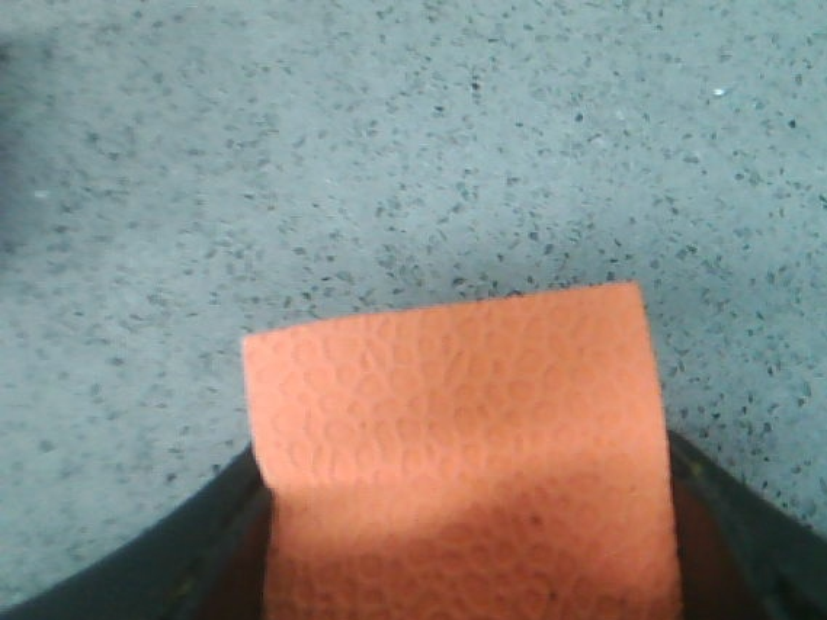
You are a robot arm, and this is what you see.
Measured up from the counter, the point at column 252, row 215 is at 0cm.
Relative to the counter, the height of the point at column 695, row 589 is 7cm.
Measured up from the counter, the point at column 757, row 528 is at 8cm.
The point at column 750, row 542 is 8cm above the counter.
